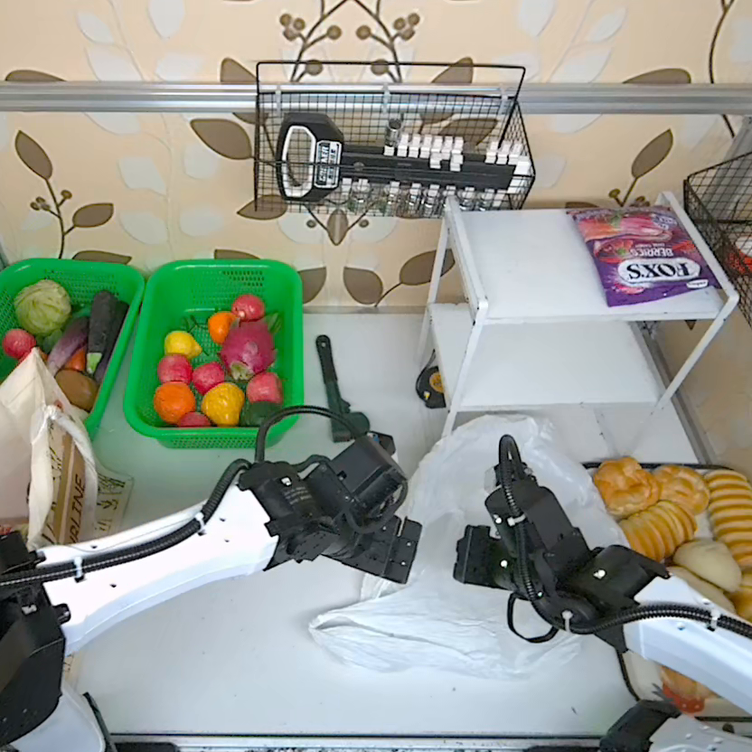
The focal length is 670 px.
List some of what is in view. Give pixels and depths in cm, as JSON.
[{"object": "black yellow tape measure", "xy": [427, 384], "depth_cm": 109.9}, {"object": "black tool set", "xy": [314, 158], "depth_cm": 84.9}, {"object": "purple Fox's candy bag", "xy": [643, 254], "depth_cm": 78.8}, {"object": "green cabbage", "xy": [42, 306], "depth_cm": 111.9}]
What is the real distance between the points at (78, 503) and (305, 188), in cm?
50.2
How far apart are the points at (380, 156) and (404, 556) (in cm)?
48.5
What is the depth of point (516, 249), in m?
0.823
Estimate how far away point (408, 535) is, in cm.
71.4
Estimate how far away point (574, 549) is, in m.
0.642
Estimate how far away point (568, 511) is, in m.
0.912
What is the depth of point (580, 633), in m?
0.593
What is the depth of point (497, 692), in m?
0.807
